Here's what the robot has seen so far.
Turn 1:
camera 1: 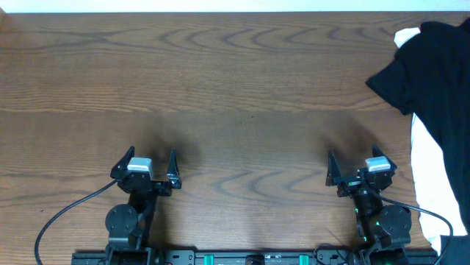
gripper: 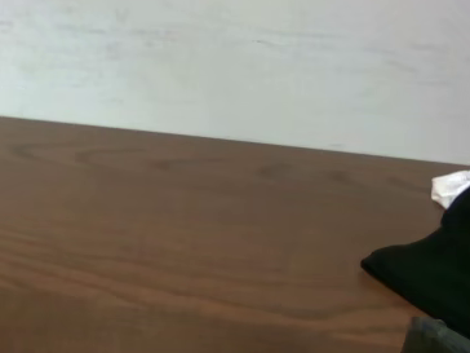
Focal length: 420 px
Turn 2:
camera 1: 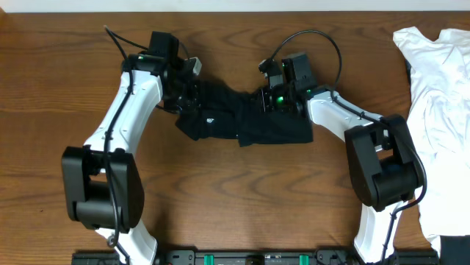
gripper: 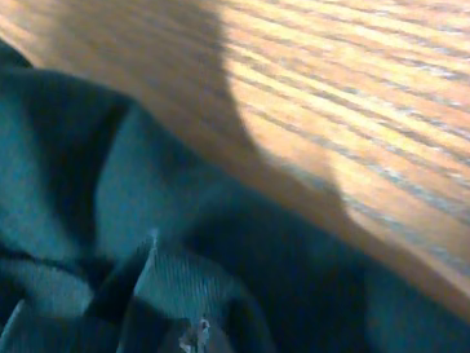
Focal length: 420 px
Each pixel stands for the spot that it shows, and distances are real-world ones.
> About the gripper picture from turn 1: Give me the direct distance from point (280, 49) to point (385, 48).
It's about 12.8 centimeters.
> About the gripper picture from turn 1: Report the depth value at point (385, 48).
Around 54.7 centimeters.
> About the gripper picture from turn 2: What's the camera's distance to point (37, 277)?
Around 13.5 centimeters.
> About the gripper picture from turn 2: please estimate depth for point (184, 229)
13.3 centimeters, roughly.
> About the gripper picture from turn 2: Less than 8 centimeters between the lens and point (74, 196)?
No.
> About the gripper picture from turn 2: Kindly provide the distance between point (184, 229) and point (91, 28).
About 13.1 centimeters, straight-line.
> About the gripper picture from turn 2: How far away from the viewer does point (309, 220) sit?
It's 13.5 centimeters away.
